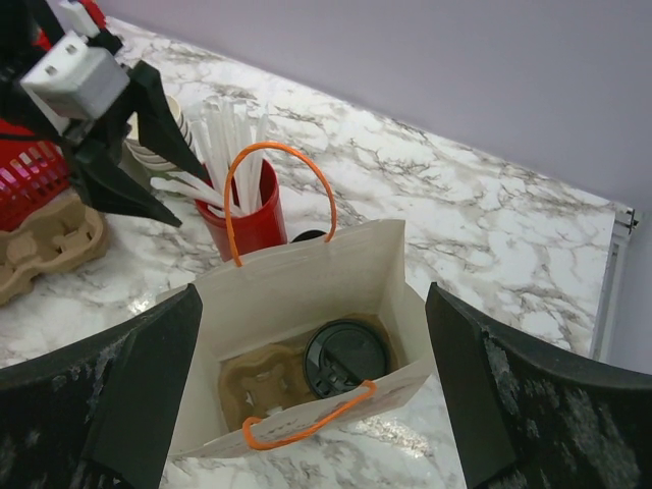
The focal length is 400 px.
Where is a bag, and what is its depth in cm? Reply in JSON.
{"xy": [288, 289], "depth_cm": 37.9}
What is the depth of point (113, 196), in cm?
35.2
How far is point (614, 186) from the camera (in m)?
0.658
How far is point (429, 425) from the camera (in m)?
0.504
